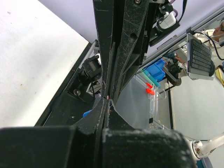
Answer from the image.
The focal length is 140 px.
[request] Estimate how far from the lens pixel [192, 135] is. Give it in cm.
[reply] about 208.1 cm
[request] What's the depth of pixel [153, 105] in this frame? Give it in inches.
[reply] about 35.5 in
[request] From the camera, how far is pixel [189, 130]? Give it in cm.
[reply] about 214.7 cm
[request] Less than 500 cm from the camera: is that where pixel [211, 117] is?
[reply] yes
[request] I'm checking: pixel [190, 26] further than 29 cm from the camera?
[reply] yes
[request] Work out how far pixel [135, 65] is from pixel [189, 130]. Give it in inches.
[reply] about 94.6 in
